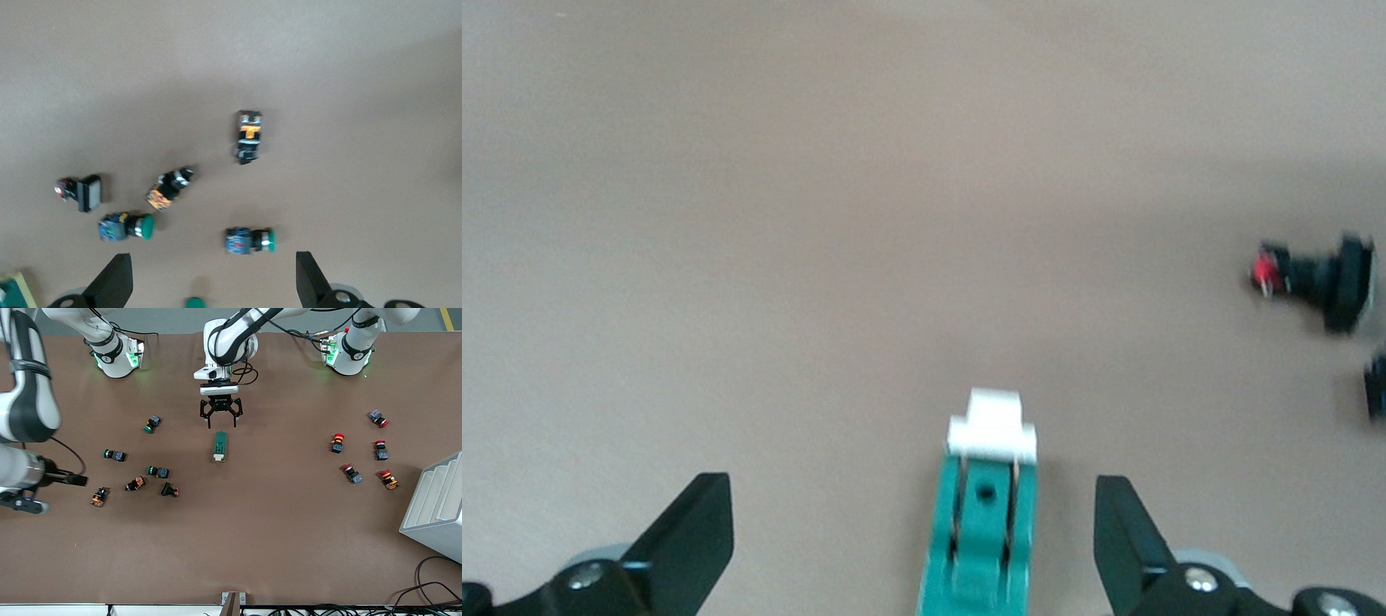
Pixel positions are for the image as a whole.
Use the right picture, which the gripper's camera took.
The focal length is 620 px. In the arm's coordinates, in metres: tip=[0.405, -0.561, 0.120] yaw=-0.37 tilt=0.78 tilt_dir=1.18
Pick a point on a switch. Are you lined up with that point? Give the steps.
Switch: at (979, 559)
Spot straight below the gripper: (925, 596)
Error right in the picture ~ 0.022 m
Error up in the picture ~ 0.012 m
Picture right, in the arm's axes = (cos(yaw), sin(yaw)) = (cos(-0.37), sin(-0.37)) = (0.932, -0.362)
Picture up, in the arm's axes = (-sin(yaw), cos(yaw)) = (0.362, 0.932)
Move = error right * picture right + error up * picture up = 0.022 * (0.932, -0.362) + 0.012 * (0.362, 0.932) = (0.025, 0.003) m
Goal = tip + move = (0.405, -0.561) + (0.025, 0.003) = (0.430, -0.558) m
Distance to move = sqrt(0.025**2 + 0.003**2) = 0.025 m
Lined up (within 0.02 m)? 0.025 >= 0.02, so no
